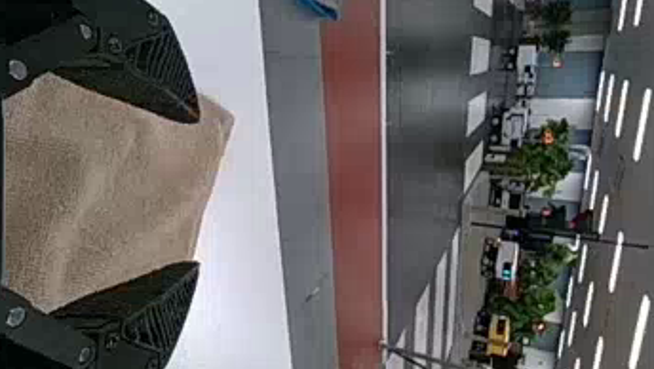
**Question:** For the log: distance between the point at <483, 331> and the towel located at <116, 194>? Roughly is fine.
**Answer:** 9.4 m

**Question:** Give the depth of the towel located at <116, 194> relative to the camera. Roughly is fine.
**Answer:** 0.3 m

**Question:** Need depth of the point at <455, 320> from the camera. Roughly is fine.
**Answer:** 6.7 m

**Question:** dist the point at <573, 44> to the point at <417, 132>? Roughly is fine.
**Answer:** 10.1 m

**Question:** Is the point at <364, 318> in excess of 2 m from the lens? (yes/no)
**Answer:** Yes

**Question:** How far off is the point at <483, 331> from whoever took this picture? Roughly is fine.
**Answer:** 8.4 m

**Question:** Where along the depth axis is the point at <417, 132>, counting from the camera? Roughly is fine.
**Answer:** 3.9 m

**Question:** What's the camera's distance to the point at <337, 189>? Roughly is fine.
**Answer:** 2.6 m

